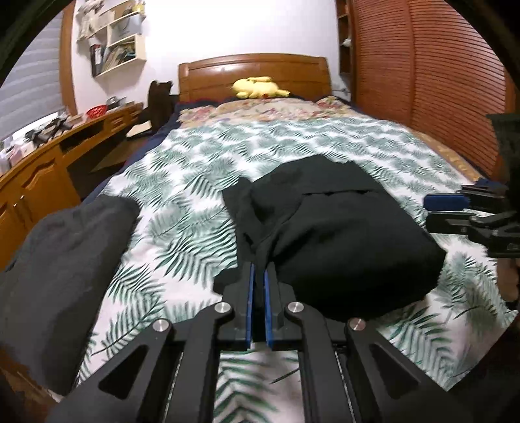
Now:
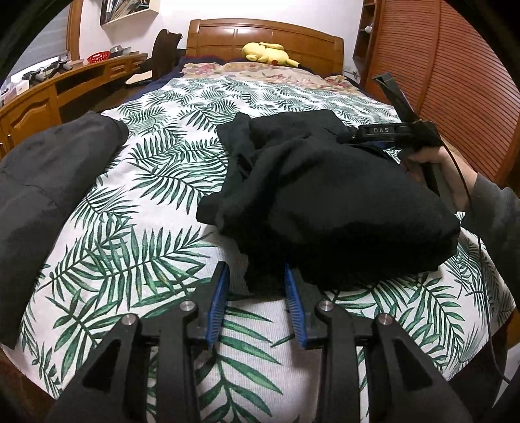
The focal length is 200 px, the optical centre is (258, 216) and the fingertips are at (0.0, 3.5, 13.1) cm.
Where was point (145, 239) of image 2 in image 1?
[176, 312]
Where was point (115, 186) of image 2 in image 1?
[140, 264]
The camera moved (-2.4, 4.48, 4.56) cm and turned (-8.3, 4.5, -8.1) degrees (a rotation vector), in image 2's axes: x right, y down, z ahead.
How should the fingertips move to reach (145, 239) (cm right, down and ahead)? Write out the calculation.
Match in image 1: (176, 312)
Lens distortion: too large to triangulate
Depth ≈ 14.7 cm
Right of the camera ≈ -9.4 cm
Down from the camera ≈ 1.9 cm
Offset = (right, down, depth) - fingertips = (-9.4, 1.9, 14.7) - (0.0, 3.5, 13.1) = (-9.4, -1.6, 1.6) cm
Between the fingers? no
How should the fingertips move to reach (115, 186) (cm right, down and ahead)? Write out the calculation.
Match in image 1: (140, 264)
Lens distortion: too large to triangulate
Depth ≈ 19.4 cm
Right of the camera ≈ -17.1 cm
Down from the camera ≈ -3.6 cm
Offset = (right, down, depth) - fingertips = (-17.1, -3.6, 19.4) - (0.0, 3.5, 13.1) = (-17.1, -7.1, 6.3) cm
Between the fingers? no
